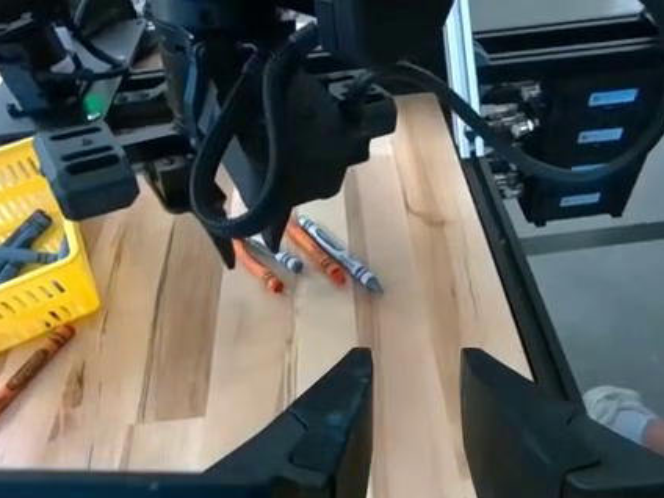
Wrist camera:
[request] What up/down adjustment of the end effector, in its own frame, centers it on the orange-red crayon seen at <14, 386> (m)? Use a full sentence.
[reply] For the arm to point straight at the orange-red crayon seen at <14, 386>, its up/down shift in the gripper frame is 0.101 meters down.
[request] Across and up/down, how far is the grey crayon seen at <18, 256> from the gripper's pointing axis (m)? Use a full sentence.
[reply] The alignment correction needed for the grey crayon seen at <18, 256> in gripper coordinates is 0.259 meters left and 0.044 meters down.
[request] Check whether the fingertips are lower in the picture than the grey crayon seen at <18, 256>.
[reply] Yes.
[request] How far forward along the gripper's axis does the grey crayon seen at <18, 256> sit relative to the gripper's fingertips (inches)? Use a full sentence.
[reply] Depth-wise, along the approach, the grey crayon seen at <18, 256> lies in front of the fingers by 9.4 inches.
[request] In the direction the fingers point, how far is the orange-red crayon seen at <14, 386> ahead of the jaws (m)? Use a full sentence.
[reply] The orange-red crayon seen at <14, 386> lies ahead of the gripper tips, along the gripper axis, by 0.161 meters.
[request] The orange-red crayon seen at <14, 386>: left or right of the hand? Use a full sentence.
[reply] Relative to the gripper, the orange-red crayon seen at <14, 386> is on the left.
